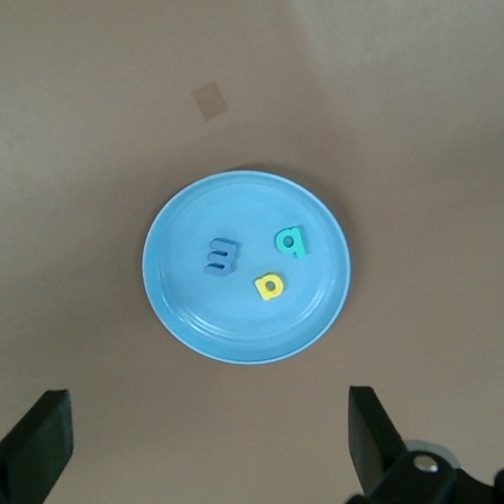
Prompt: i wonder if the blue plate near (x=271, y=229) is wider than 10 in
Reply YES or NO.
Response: NO

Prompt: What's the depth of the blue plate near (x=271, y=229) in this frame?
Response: The blue plate near (x=271, y=229) sits about 45.4 cm away.

